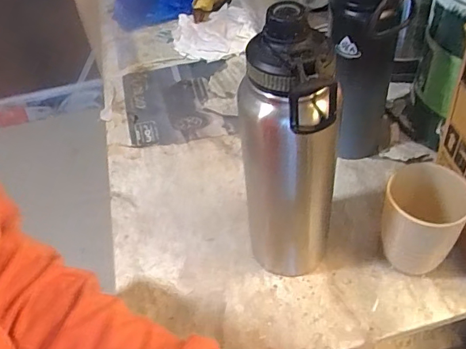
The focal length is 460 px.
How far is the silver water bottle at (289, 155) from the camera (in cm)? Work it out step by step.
Edges: (289, 1), (289, 277)
Real size: about 24.9 cm
Size in the image = 277 - 1 = 276 px
Distance = focal length * real size / size in the image = 460 * 24.9 / 276 = 41.5 cm
